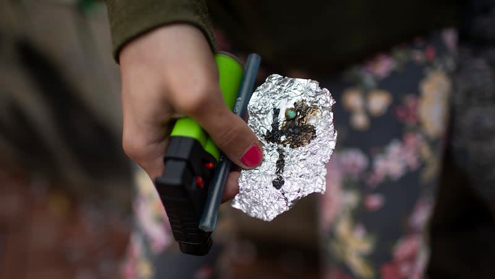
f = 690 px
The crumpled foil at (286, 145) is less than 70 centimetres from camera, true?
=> Yes.
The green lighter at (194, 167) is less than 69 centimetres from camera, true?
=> Yes.
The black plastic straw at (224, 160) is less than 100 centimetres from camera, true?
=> Yes.
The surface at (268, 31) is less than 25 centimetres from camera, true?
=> No.
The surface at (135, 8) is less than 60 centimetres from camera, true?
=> Yes.
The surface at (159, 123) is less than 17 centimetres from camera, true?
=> No.
